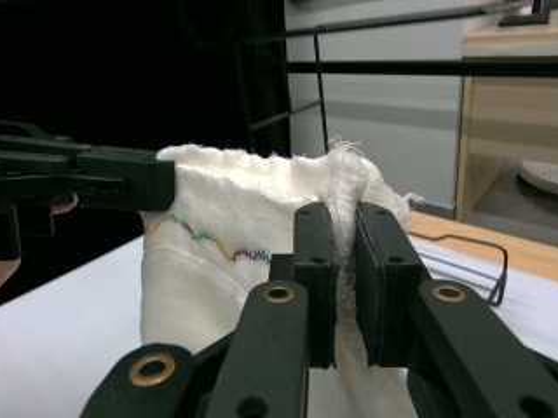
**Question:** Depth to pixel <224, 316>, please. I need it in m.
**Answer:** 0.165 m.

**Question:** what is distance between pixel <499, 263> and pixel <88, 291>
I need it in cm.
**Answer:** 50.4 cm.

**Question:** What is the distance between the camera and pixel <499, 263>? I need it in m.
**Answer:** 0.433 m.

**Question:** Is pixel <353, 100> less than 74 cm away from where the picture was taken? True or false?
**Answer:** False.

